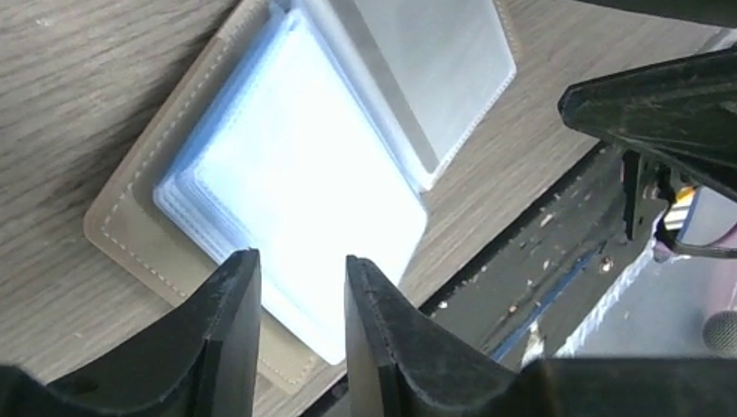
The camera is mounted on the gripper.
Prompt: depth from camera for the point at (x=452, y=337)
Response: 97 millimeters.

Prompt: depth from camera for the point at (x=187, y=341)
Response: 90 millimeters.

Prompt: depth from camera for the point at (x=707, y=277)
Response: 656 millimeters.

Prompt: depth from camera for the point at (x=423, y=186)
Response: 226 millimeters.

